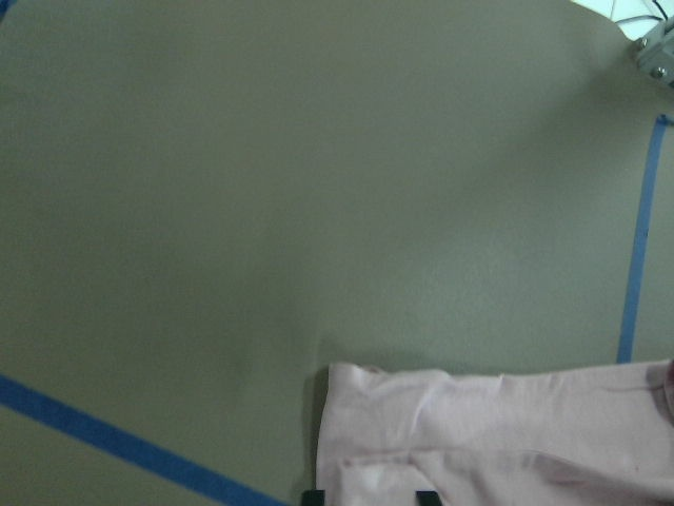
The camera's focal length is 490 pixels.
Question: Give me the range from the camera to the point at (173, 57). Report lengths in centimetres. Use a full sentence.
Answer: From the lens, the point at (173, 57) is about 27.2 cm away.

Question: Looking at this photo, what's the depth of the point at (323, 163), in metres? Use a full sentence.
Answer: Along the camera's viewing axis, the point at (323, 163) is 0.276 m out.

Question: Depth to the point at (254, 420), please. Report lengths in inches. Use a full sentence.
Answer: Seen from the camera, the point at (254, 420) lies at a depth of 8.8 in.

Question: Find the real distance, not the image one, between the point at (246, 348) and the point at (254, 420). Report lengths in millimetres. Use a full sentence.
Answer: The estimated distance from the point at (254, 420) to the point at (246, 348) is 33 mm.

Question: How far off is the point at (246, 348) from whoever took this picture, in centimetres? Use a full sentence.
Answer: The z-distance from the camera to the point at (246, 348) is 23.3 cm.

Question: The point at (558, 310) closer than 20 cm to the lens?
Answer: no

